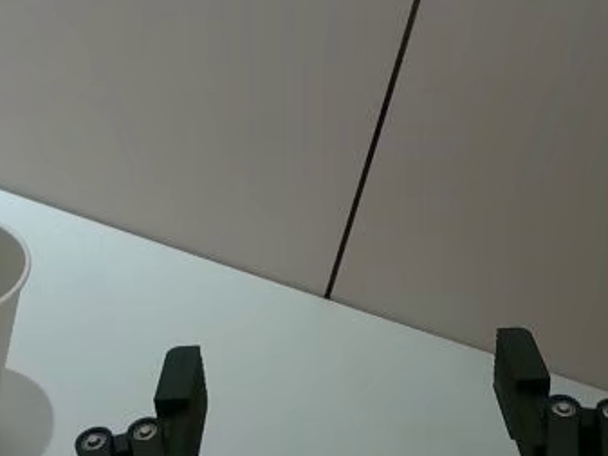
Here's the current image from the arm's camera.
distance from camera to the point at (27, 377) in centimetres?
41.3 cm
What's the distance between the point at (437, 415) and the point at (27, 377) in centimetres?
24.4 cm
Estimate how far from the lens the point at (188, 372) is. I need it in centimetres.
16.6 cm
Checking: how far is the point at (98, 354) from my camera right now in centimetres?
44.0 cm
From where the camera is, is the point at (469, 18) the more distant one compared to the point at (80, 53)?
nope
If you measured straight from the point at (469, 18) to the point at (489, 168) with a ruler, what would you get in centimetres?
9.8 cm
